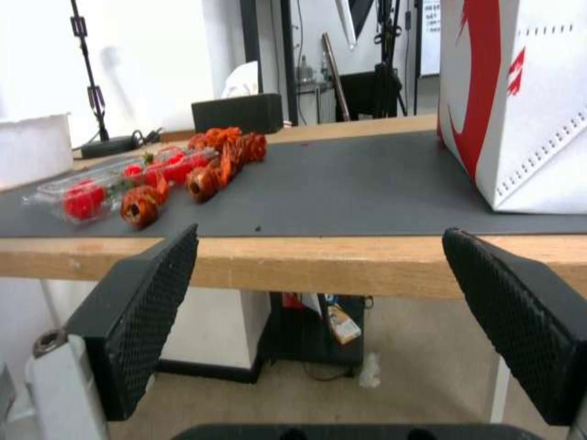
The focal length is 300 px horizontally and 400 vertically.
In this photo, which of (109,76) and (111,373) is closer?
(111,373)

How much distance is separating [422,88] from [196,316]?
2416 mm

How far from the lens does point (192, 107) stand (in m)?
0.826

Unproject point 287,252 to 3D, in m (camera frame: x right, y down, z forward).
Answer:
(-0.007, 0.020, 0.232)

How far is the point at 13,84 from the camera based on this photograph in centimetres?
108.8

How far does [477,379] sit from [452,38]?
1117 mm

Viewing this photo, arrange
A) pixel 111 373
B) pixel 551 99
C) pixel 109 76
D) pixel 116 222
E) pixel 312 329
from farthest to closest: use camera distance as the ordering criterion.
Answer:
pixel 312 329 > pixel 109 76 > pixel 116 222 > pixel 551 99 > pixel 111 373

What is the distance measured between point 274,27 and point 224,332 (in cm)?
99.5

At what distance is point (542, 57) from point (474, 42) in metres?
0.074

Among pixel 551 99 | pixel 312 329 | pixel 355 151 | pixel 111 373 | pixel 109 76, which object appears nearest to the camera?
pixel 111 373

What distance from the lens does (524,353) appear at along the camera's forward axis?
7.9 centimetres

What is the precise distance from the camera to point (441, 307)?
4.749ft

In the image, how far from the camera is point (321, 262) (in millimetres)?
218

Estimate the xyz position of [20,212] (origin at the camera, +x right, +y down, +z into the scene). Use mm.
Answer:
(-381, -7, 403)

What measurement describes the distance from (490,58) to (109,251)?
355mm

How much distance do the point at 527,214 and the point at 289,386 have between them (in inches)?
42.61

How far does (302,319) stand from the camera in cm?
140.4

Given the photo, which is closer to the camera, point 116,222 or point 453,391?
point 116,222

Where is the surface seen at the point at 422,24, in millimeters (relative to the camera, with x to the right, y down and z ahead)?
(1032, -1195, 2397)

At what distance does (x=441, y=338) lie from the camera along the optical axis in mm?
1294

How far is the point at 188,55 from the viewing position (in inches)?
35.68

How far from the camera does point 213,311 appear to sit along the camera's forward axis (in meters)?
1.192

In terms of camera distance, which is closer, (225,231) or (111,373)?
(111,373)
